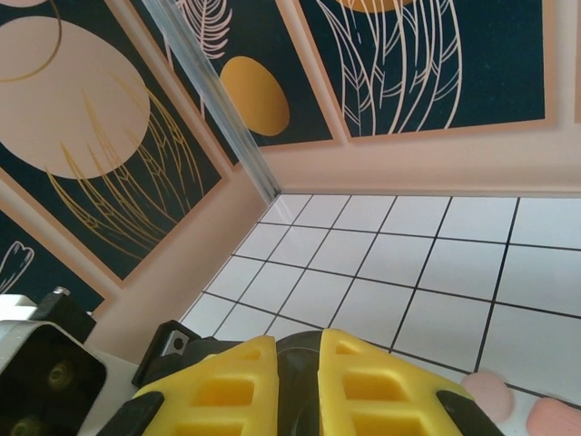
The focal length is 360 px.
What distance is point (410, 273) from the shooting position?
53.4cm

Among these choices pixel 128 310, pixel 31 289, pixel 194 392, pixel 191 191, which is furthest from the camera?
pixel 191 191

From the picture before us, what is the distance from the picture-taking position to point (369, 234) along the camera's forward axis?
63.5cm

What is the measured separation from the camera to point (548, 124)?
0.49 metres

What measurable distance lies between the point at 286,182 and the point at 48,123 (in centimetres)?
50.4

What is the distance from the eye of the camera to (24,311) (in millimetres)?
140

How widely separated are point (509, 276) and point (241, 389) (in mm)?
491

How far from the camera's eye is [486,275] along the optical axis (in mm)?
478

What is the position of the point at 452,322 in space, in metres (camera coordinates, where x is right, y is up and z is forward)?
(0.205, -0.127, 0.451)

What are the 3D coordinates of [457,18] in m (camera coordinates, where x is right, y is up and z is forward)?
(0.216, 0.262, 0.457)

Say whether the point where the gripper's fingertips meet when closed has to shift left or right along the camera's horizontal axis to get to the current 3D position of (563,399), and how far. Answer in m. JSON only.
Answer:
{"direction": "right", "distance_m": 0.264}

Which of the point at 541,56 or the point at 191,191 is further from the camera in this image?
the point at 191,191

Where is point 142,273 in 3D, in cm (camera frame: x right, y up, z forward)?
(-28.9, -10.1, 69.6)

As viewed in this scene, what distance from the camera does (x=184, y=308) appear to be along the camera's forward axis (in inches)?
28.09

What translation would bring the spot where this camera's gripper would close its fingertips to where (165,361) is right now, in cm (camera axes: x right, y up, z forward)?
(-5.9, -2.9, 7.1)

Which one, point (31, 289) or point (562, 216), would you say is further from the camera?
point (31, 289)

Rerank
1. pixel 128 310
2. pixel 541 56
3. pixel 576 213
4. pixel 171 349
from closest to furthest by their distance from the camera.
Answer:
pixel 171 349, pixel 541 56, pixel 576 213, pixel 128 310

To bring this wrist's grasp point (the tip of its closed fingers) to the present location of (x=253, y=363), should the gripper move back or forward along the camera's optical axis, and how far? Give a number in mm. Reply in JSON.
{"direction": "back", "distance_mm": 19}

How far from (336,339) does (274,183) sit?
84.4cm

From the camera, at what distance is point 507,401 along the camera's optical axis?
1.152ft

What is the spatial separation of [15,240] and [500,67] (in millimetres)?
740

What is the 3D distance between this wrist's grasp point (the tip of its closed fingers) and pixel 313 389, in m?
0.01

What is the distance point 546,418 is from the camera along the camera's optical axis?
32.5 centimetres

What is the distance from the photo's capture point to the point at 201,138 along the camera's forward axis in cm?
78.1

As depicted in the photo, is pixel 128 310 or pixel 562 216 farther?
pixel 128 310

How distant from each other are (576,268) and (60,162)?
0.76m

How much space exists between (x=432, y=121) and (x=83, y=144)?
1.914ft
